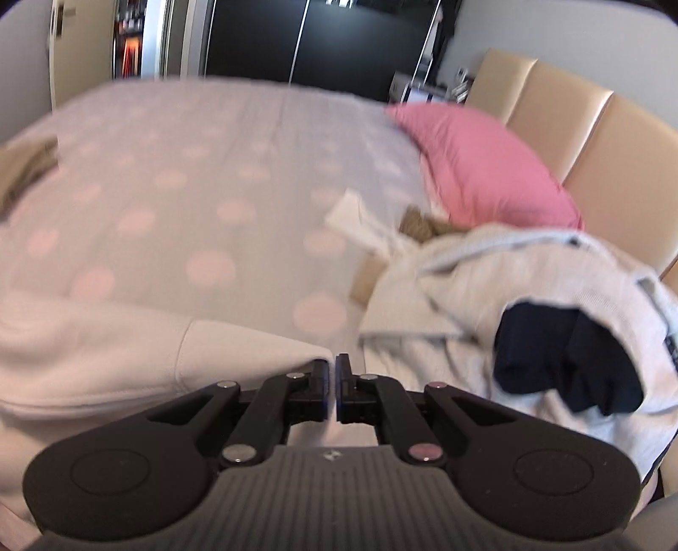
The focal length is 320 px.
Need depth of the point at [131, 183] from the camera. approximately 52.4 cm
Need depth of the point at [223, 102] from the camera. approximately 94.5 cm
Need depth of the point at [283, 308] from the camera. approximately 41.8 cm
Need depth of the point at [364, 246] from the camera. approximately 55.0 cm
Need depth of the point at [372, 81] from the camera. approximately 196.0 cm
